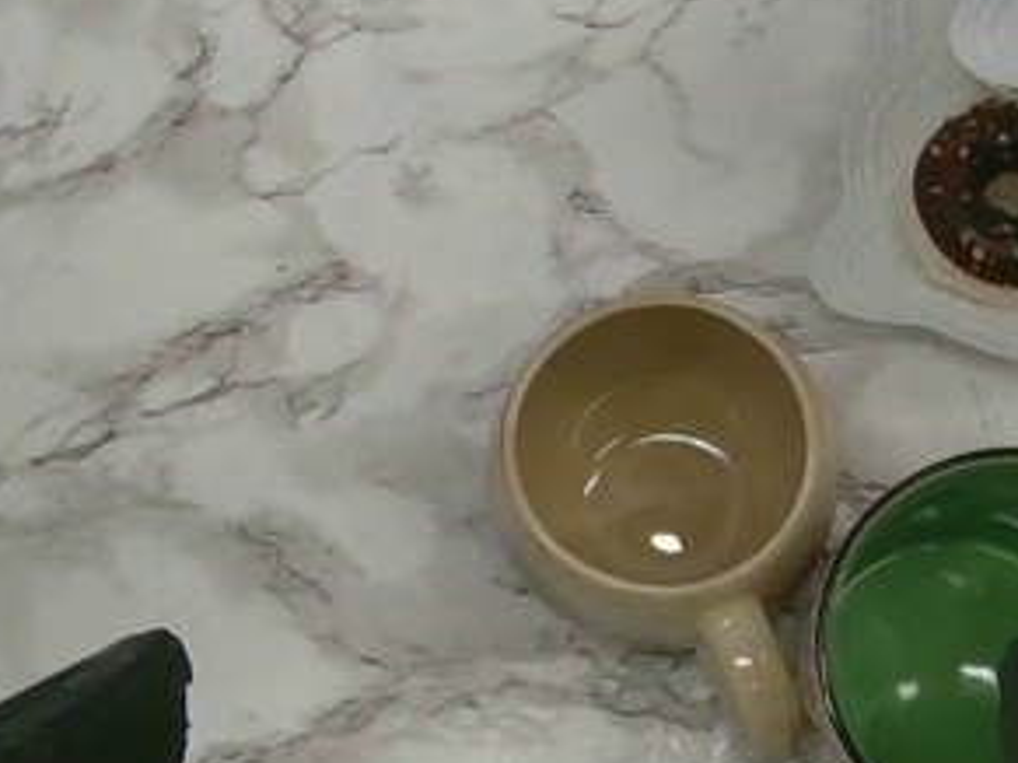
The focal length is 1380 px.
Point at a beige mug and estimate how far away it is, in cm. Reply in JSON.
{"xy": [666, 442], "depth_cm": 44.4}
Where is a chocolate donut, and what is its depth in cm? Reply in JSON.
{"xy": [1009, 180], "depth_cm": 45.5}
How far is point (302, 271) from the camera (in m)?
0.478
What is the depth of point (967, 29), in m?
0.338
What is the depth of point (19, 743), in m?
0.111
